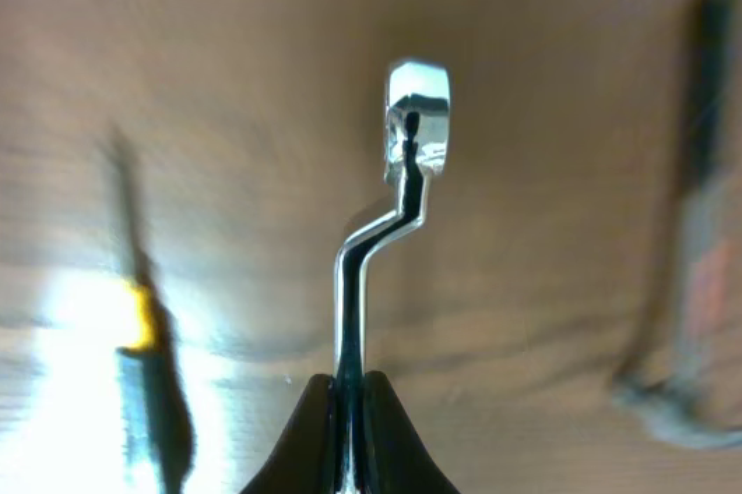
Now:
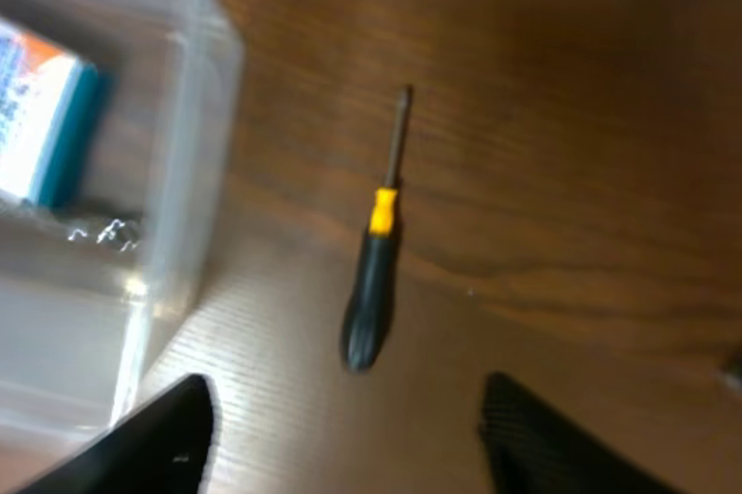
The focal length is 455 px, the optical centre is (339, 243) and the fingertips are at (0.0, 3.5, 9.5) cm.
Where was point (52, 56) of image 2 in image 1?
out of view
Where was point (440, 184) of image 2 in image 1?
[205, 256]
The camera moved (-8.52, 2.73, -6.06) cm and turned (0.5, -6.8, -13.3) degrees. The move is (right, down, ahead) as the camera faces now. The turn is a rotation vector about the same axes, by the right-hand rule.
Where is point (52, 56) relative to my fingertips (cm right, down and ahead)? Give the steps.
Match in image 1: out of view, so can't triangulate
Depth ≈ 21.3 cm
Right of the camera ≈ -13.6 cm
Down from the camera ≈ -8.9 cm
From the fingertips = (right, down, depth) - fingertips = (-13.6, -8.9, 21.3) - (0.0, 3.5, 9.5) = (-13.6, -12.4, 11.8) cm
Is that point where the fingertips would close? no
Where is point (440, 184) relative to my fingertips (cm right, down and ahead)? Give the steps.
Match in image 1: (205, 256)
Lens distortion: small
Without the rotation = (205, 256) rotated by (-0.5, 6.8, 13.3) degrees = (262, 235)
Disparity in x = 262 - 440 = -178 px
Pixels from centre = 262 - 339 = -77 px
Depth = (focal length * move right - pixels from centre * move ahead) / disparity = (455 * (-8.52) - (-77) * (-6.06)) / (-178) = (-3876.6 - 466.62) / (-178) = -4343.22 / (-178) = 24.4 cm
Right of the camera = (x - centre x) * depth / focal length = (440 - 339) * 24.4 / 455 = 5.4 cm
Down from the camera = (y - centre y) * depth / focal length = (184 - 243) * 24.4 / 455 = -3.2 cm
From the fingertips = (right, down, depth) - fingertips = (5.4, -3.2, 24.4) - (0.0, 3.5, 9.5) = (5.4, -6.7, 14.9) cm
Is that point where the fingertips would close? no
